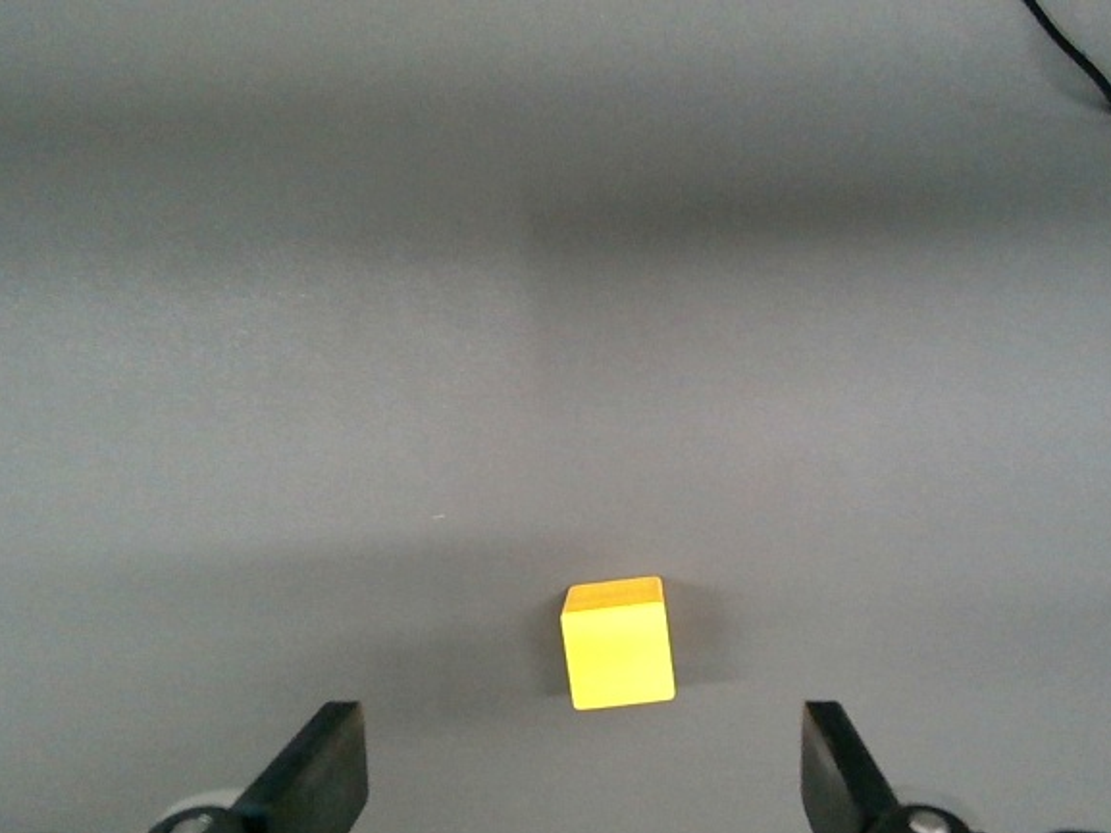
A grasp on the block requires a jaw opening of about 52 mm.
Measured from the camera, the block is 358 mm away.
